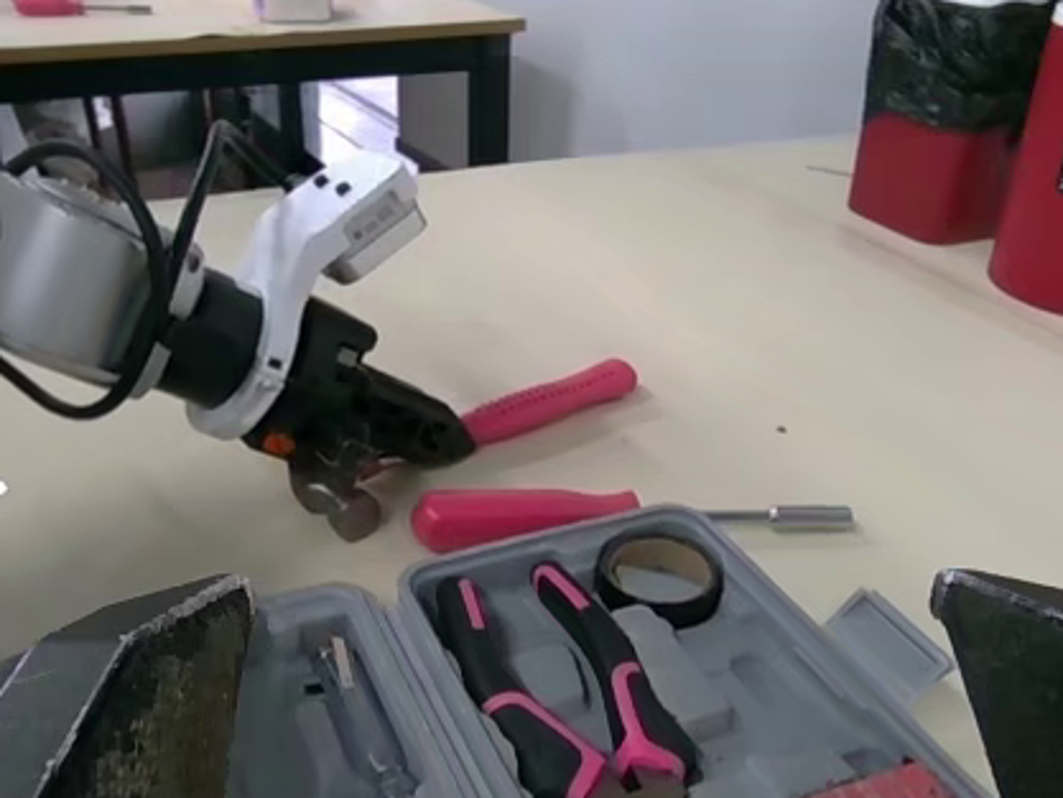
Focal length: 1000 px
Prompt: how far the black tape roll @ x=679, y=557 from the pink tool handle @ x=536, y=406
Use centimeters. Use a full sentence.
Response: A string stretched from the black tape roll @ x=679, y=557 to the pink tool handle @ x=536, y=406 would measure 12.0 centimeters.

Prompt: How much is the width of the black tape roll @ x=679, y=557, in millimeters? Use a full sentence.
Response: To grasp the black tape roll @ x=679, y=557, the gripper must open about 42 millimeters.

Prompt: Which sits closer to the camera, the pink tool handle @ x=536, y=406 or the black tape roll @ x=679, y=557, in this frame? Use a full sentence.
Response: Checking the pink tool handle @ x=536, y=406 against the black tape roll @ x=679, y=557, the one with less depth is the black tape roll.

